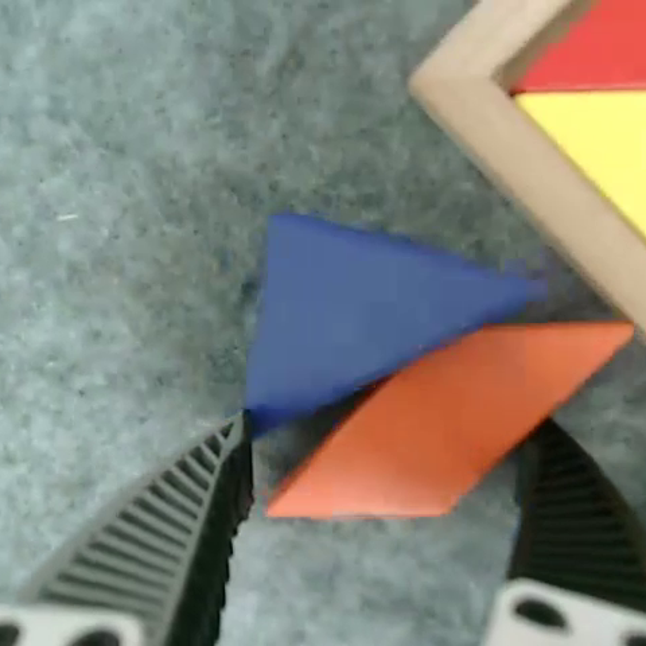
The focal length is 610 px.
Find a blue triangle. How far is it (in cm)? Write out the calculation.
Position in the image: (357, 302)
Edge pixels: (334, 224), (403, 365)
Span in the image = sqrt((403 - 334)**2 + (365 - 224)**2) = 157 px
Actual span ~ 2.8 cm
Distance from the camera = focal length * actual span / span in the image = 610 * 2.8 / 157 = 10.9 cm
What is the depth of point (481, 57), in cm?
9.8
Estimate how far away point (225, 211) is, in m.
0.118
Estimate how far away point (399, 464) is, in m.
0.115
